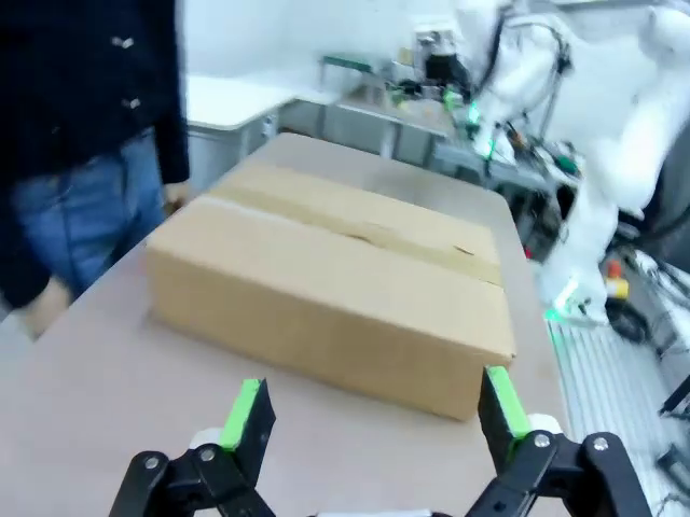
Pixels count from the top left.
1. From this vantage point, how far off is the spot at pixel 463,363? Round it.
Close to 33 centimetres.
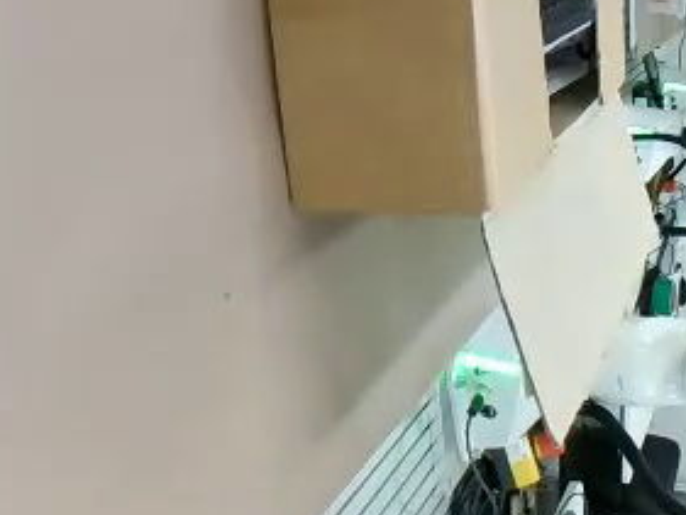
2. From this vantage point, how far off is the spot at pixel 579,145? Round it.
Close to 56 centimetres.
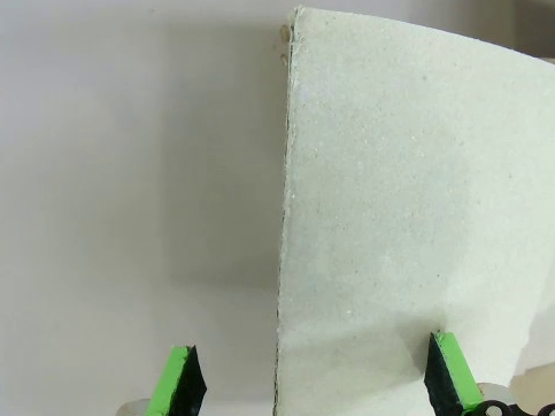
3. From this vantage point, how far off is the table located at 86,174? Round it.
Close to 23 centimetres.
